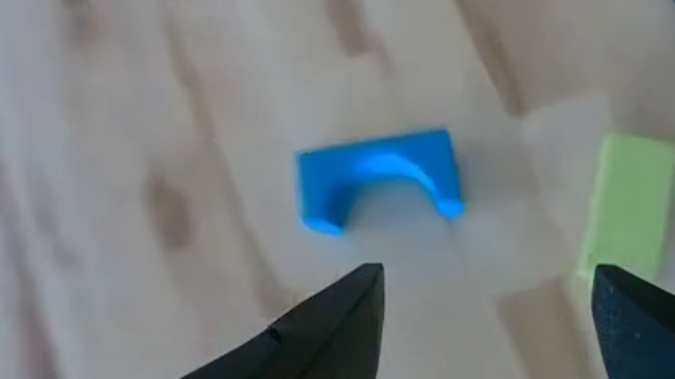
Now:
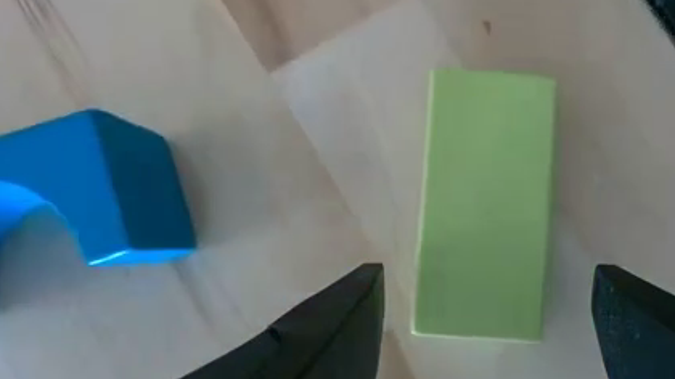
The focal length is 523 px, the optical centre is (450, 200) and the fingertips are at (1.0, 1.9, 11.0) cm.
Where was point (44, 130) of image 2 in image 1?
[424, 138]
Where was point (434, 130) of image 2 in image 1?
[608, 165]
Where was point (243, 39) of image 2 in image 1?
[498, 99]
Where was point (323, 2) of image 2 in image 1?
[546, 84]
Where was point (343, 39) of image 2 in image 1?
[555, 106]
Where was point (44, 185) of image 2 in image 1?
[423, 165]
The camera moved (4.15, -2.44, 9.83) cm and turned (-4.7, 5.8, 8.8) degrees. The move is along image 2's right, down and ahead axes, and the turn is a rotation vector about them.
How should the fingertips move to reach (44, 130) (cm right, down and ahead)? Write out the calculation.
Same point in image 1: (424, 138)
Lens distortion: small
With the camera's turn undone = (424, 138) rotated by (4.7, -5.8, -8.8) degrees = (357, 102)
Parallax in x = 357 - 44 = 313 px
Pixels from centre = 357 - 450 = -93 px
Depth = (focal length * move right - pixels from centre * move ahead) / parallax = (523 * 4.15 - (-93) * 9.83) / 313 = (2170.45 - (-914.19)) / 313 = 3084.64 / 313 = 9.9 cm
Right of the camera ≈ -7.8 cm
Down from the camera ≈ -1.3 cm
Offset = (right, down, depth) - fingertips = (-7.8, -1.3, 9.9) - (1.0, 1.9, 11.0) = (-8.8, -3.2, -1.1) cm
Between the fingers? no
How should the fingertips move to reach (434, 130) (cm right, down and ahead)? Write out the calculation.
Same point in image 1: (608, 165)
Lens distortion: small
With the camera's turn undone = (608, 165) rotated by (4.7, -5.8, -8.8) degrees = (543, 104)
Parallax in x = 543 - 434 = 109 px
Pixels from centre = 543 - 450 = 93 px
Depth = (focal length * move right - pixels from centre * move ahead) / parallax = (523 * 4.15 - 93 * 9.83) / 109 = (2170.45 - 914.19) / 109 = 1256.26 / 109 = 11.5 cm
Right of the camera = (x - centre x) * depth / focal length = (434 - 450) * 11.5 / 523 = -0.4 cm
Down from the camera = (y - centre y) * depth / focal length = (130 - 200) * 11.5 / 523 = -1.5 cm
Offset = (right, down, depth) - fingertips = (-0.4, -1.5, 11.5) - (1.0, 1.9, 11.0) = (-1.4, -3.4, 0.5) cm
Between the fingers? no
